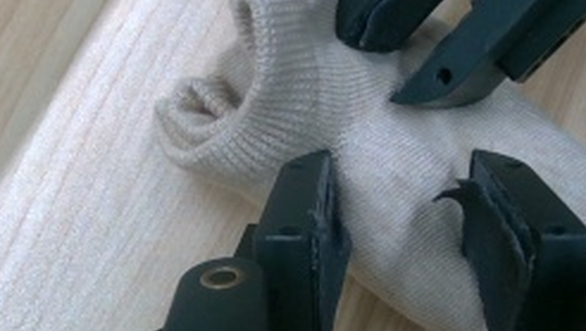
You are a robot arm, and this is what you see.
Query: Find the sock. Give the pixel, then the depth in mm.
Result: (384, 158), 91 millimetres
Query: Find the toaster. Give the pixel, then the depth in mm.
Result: not in the image
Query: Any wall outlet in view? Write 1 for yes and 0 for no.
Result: 0
